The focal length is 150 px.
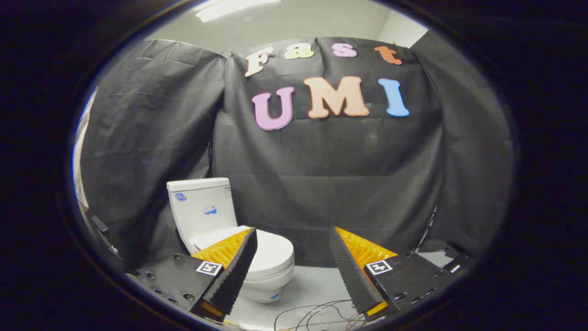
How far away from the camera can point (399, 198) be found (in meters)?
0.686

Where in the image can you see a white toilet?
(257, 257)

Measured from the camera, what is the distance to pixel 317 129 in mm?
770

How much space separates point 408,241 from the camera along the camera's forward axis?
2.122ft

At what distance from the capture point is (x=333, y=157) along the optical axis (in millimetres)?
767

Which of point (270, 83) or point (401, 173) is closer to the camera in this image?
point (401, 173)

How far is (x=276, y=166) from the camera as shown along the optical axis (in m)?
0.861

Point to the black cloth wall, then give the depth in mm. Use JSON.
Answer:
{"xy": [321, 184], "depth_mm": 795}

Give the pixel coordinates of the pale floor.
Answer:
[312,285]

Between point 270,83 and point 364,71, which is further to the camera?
point 270,83

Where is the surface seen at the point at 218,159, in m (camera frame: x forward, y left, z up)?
(0.948, 0.553, 0.099)

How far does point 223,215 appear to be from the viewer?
0.684 meters

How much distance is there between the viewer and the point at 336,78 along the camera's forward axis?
0.698 metres

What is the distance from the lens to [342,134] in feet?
2.424

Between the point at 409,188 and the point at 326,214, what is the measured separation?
1.665 ft

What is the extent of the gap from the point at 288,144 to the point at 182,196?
2.045ft

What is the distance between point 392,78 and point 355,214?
98.2 cm

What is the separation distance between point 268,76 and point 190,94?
567mm

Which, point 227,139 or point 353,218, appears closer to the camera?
point 353,218

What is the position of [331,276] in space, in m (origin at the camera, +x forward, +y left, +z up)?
(0.600, -0.181, -0.639)
